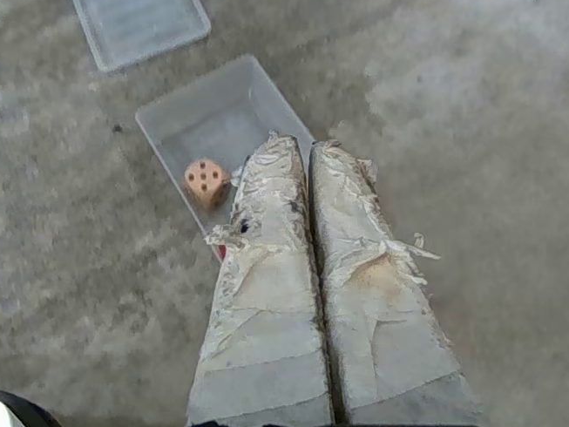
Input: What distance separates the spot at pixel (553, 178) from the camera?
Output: About 30.5 inches
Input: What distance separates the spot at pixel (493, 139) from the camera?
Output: About 31.3 inches
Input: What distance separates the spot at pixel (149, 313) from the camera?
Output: About 27.5 inches
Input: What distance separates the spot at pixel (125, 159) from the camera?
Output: About 30.7 inches
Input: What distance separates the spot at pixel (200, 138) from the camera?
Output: About 31.2 inches
